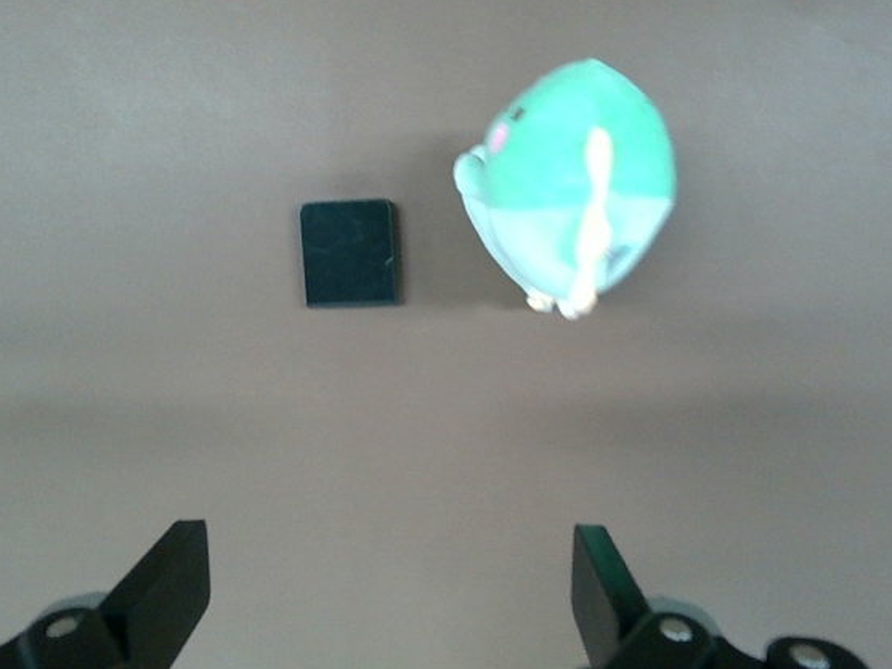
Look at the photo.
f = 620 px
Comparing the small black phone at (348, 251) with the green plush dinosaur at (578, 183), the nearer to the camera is the green plush dinosaur.
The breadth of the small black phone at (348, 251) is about 7.6 cm.
